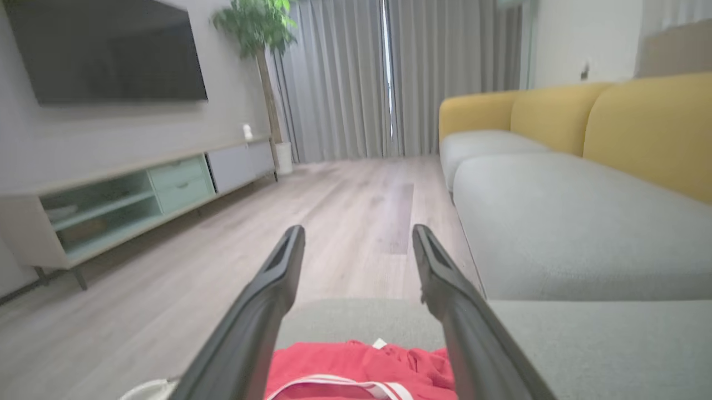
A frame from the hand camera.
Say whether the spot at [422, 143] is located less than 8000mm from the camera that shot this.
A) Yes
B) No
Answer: A
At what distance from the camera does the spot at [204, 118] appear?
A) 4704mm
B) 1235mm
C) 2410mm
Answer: C
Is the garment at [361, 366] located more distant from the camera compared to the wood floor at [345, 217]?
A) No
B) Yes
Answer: A
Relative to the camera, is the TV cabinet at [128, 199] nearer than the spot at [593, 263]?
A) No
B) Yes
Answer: A
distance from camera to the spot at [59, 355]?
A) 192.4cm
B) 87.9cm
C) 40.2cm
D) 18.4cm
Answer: B
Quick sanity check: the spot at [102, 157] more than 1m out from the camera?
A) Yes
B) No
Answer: A
